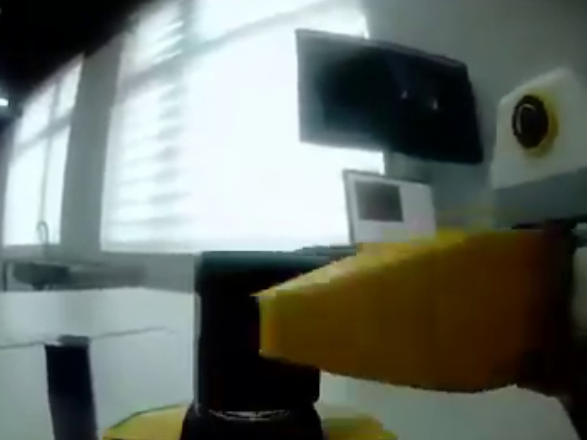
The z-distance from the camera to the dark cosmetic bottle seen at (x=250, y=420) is 0.08 m.
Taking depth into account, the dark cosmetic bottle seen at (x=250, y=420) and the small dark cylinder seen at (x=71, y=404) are 0.11 m apart.
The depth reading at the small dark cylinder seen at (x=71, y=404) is 0.13 m.
